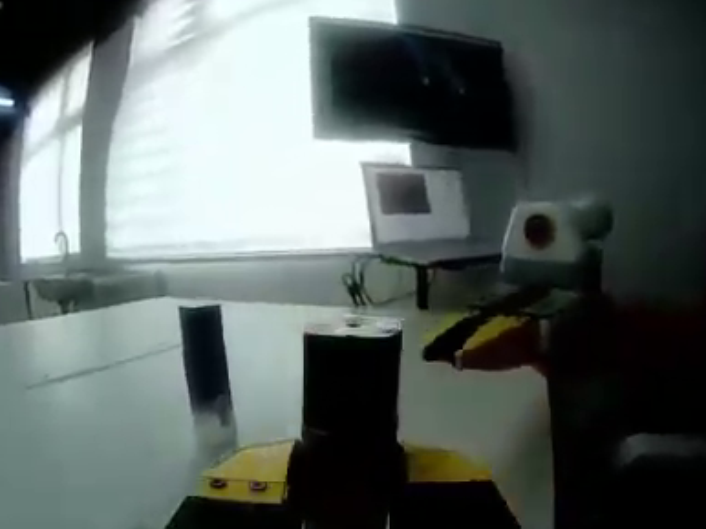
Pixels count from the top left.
Q1. How far does the wall monitor at [408, 81] lie from the point of view of this shot (metres)? Just the number.
A1. 0.951

Q2. Checking: how far is pixel [156, 432] from the wall monitor at [408, 81] (metres)? Just the number.
A2. 0.976

Q3. Tell me how far it is between the slim dark cylinder at [207, 374] and pixel [247, 200]. Measure in metres. Just the number.
A3. 1.347

Q4. The slim dark cylinder at [207, 374] is how far from the camera (metres)? Just the number.
A4. 0.286

